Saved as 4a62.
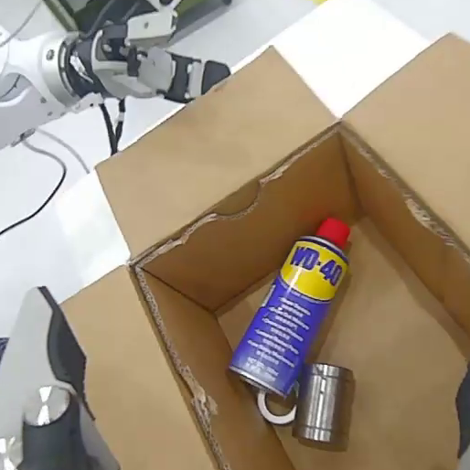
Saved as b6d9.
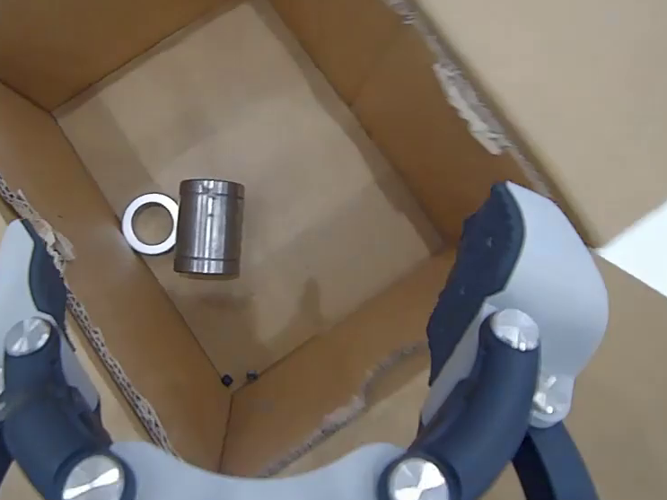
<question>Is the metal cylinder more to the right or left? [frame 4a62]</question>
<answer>right</answer>
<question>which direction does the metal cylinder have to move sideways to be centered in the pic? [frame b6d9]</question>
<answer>right</answer>
